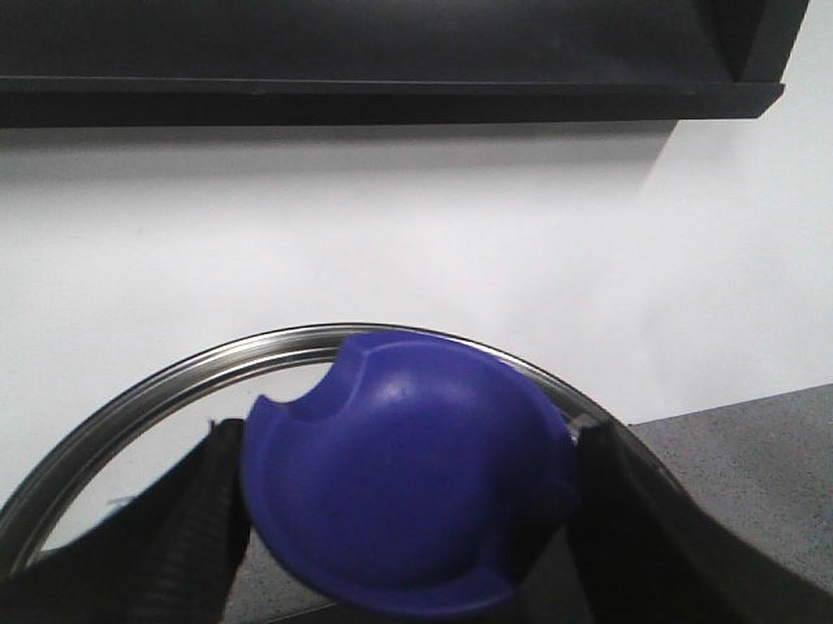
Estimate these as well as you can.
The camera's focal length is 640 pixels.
* **the blue lid knob at [397, 484] measured width:** 4.9 centimeters
* **the blue lid knob at [397, 484] z-depth:** 11.2 centimeters
